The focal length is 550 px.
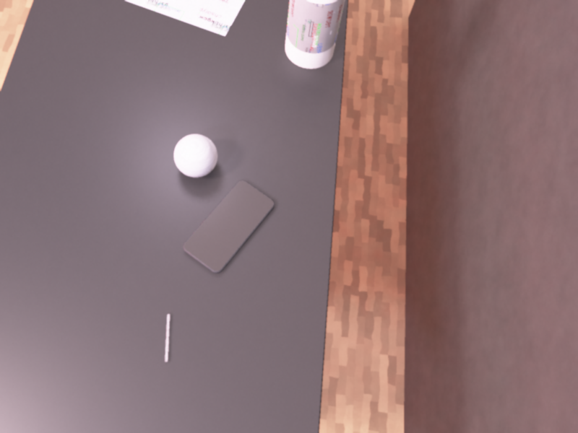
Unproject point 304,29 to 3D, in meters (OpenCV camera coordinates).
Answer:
(0.025, -0.305, 0.889)

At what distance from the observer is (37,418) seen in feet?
2.375

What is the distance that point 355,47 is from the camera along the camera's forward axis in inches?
80.95

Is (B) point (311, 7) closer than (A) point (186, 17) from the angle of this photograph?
Yes

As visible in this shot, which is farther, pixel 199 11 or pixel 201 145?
pixel 199 11

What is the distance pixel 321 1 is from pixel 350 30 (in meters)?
1.328

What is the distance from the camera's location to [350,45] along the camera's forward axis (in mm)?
2058

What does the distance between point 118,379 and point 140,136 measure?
1.265 feet

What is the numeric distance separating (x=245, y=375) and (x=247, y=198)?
0.883ft

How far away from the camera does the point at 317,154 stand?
90.9 centimetres

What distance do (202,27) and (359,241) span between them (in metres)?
0.951

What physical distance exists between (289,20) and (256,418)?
0.626 m

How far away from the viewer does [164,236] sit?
83.4 cm

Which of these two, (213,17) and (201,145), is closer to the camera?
(201,145)

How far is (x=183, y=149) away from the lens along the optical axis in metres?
0.823

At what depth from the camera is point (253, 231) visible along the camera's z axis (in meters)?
0.840

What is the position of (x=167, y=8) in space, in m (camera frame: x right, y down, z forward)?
(-0.222, -0.383, 1.005)

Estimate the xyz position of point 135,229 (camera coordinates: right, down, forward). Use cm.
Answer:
(-23.4, 2.0, 83.5)

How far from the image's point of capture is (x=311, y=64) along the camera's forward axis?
966 mm

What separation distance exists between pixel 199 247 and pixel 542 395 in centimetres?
56.5

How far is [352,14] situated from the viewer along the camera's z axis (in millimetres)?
2118
